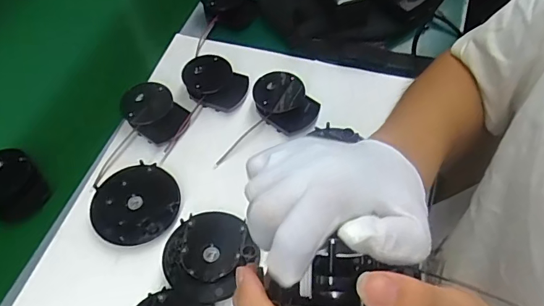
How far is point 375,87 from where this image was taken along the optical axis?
63.3cm

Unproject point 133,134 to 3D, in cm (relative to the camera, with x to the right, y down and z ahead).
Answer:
(-16.7, -2.2, 54.1)

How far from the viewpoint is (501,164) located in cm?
36.7

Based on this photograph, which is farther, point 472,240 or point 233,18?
point 233,18

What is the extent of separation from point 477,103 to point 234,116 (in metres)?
0.280

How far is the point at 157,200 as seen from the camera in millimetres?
484

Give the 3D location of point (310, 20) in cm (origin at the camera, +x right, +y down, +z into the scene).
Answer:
(5.4, -18.8, 63.3)

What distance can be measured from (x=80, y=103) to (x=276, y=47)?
599 mm

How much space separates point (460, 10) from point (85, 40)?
0.775 metres

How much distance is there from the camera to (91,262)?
1.505 feet

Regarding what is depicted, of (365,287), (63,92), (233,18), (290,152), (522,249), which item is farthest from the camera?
(63,92)

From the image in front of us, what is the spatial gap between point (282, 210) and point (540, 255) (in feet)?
0.678

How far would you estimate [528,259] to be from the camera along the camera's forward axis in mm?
332

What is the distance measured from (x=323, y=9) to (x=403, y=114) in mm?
318

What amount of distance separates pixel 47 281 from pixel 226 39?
1.241 feet

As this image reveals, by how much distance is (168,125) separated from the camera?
541 millimetres

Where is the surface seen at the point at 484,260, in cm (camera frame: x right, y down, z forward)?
(18.6, 9.4, 39.2)

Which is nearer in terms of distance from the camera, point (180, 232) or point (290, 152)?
point (290, 152)

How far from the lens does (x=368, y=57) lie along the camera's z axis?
0.607 m

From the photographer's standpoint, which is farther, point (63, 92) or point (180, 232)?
point (63, 92)

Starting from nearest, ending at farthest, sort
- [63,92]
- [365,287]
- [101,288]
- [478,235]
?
[365,287], [478,235], [101,288], [63,92]

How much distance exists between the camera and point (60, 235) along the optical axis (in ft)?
1.541

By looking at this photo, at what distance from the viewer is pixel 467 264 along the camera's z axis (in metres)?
0.417
